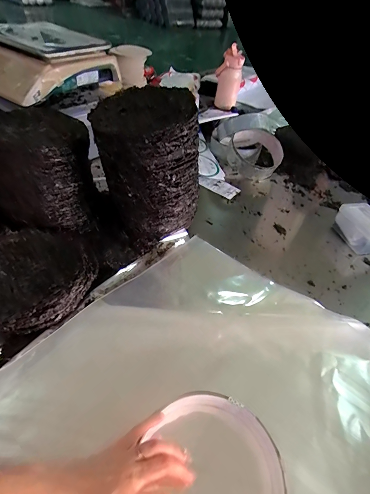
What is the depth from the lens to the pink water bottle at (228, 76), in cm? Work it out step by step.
Edges: (234, 42), (222, 110)
Actual span parallel to the image plane ≈ 30.4 cm
Span in pixels = √((234 − 222)² + (110 − 42)²) = 69 px
Focal length ≈ 290 px
Depth = focal length × actual span / span in pixels = 290 × 30.4 / 69 = 127.8 cm
